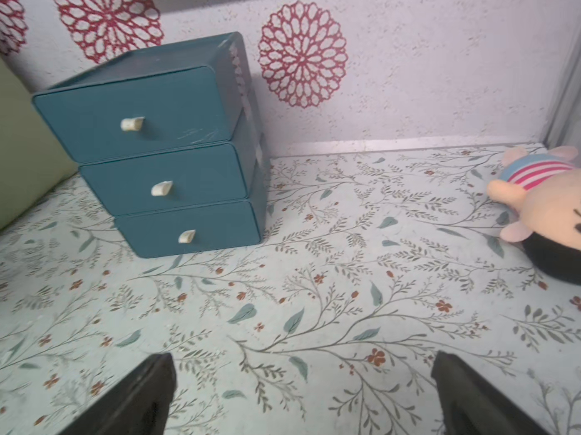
Camera distance of the spot at pixel (336, 94), in cm?
=> Around 55.2 centimeters.
Report the depth value at the spot at pixel (164, 367). Use cm.
=> Around 9.7 centimeters.
Compute the depth of the spot at pixel (3, 426) in camera coordinates. Use cm.
=> Around 28.3 centimeters.
Relative to the camera, is the spot at pixel (249, 331) nearer than the spot at pixel (418, 429)? Write 1 for yes and 0 for no.
=> 0
